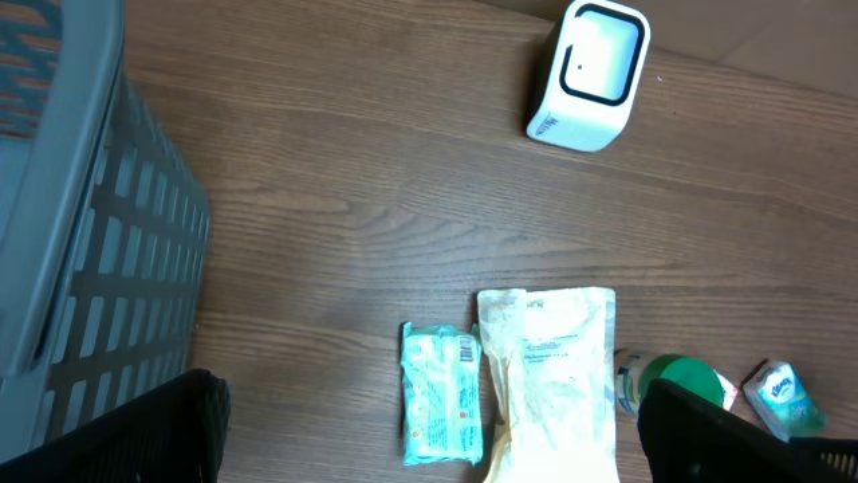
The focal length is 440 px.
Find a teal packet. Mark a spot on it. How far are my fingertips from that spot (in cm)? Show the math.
Where the fingertips would meet: at (426, 397), depth ≈ 9.5 cm
Teal packet: at (443, 350), depth ≈ 40.2 cm
Ahead = object depth − fingertip depth = 40.2 − 9.5 = 30.7 cm
Right of the fingertips ≈ 1.2 cm
Down from the fingertips ≈ 6.6 cm
Straight-line distance = √(ahead² + right² + down²) = √(30.7² + 1.2² + 6.6²) = 31.4 cm
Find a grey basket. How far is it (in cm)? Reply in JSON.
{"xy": [105, 203], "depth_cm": 18.5}
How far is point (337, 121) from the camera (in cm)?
44.0
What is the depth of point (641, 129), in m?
0.500
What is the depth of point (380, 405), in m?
0.407
